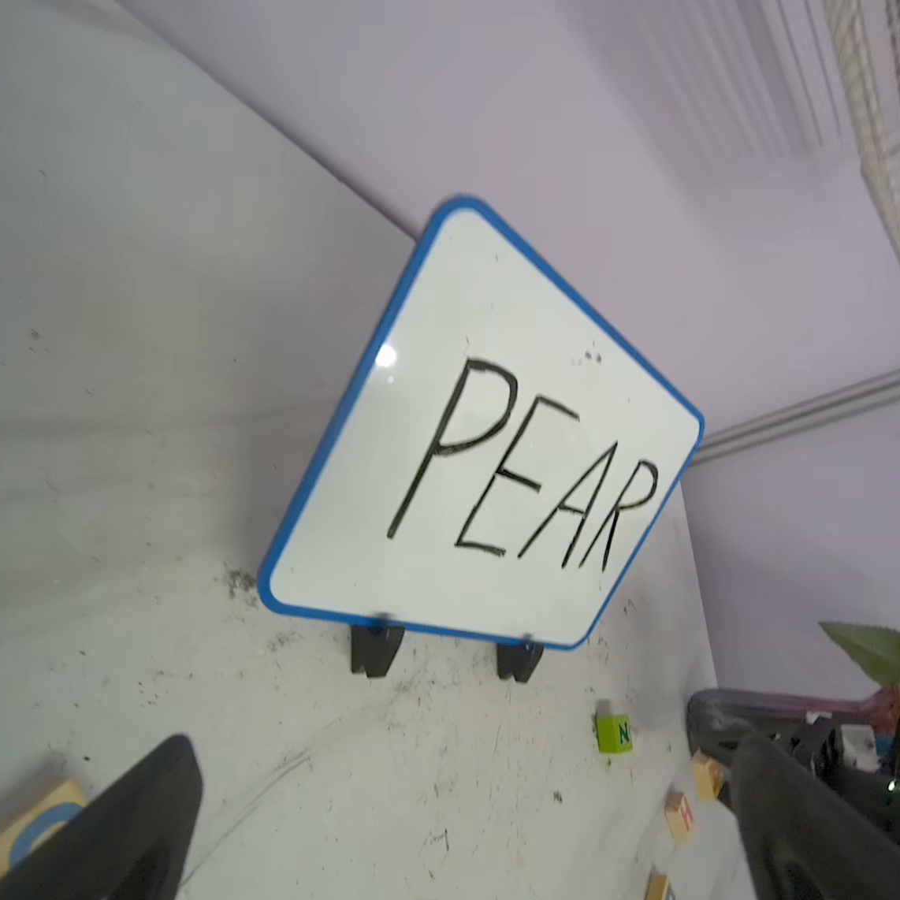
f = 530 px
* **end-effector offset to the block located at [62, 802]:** Left 0.15 metres, down 0.10 metres, forward 0.06 metres.
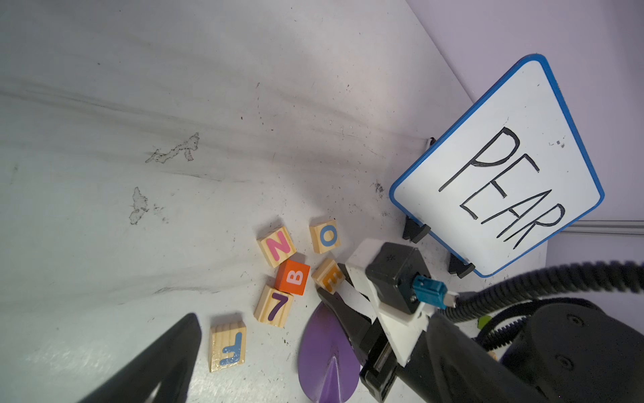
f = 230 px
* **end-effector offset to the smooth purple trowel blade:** Right 0.01 metres, down 0.16 metres, forward 0.08 metres.
